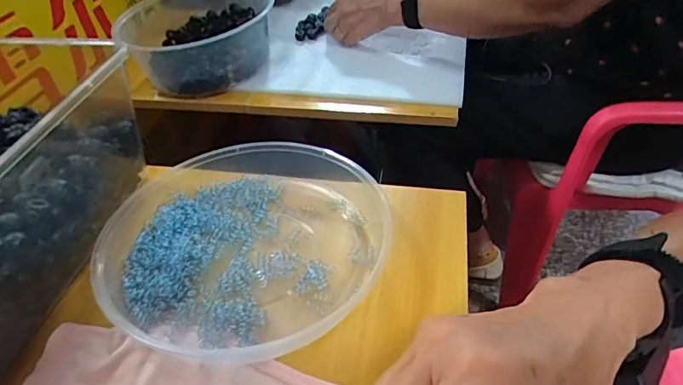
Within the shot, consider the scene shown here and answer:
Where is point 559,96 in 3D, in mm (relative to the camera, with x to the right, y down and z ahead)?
(325, -143, 702)

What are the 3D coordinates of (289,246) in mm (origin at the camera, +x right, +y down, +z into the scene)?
(-45, 47, 413)

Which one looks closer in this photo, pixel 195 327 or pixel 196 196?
pixel 195 327

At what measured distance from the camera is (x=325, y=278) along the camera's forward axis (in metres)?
0.379

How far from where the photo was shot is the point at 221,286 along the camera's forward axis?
381 mm

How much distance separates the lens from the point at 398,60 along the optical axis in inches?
29.19

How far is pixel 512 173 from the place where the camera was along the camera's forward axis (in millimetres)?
1054

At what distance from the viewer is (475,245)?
37.30 inches

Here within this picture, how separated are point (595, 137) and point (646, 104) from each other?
0.072 m

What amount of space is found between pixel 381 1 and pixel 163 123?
67.5cm

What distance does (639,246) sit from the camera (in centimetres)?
26.7

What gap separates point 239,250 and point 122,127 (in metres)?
0.163

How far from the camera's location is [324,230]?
429 millimetres

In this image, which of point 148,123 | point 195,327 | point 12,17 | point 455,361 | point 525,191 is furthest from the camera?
point 148,123

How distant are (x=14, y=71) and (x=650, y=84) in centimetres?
85.5

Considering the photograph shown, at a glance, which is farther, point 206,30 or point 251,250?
point 206,30

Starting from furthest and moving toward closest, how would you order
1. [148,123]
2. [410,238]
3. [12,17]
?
[148,123] > [12,17] > [410,238]

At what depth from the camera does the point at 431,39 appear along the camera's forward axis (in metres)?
0.732

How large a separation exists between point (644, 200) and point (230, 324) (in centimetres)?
69.1

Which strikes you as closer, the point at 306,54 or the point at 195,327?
the point at 195,327

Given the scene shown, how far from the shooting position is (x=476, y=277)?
98.2 cm

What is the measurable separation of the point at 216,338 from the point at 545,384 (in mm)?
236

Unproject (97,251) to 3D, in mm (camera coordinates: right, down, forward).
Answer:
(-193, 47, 373)
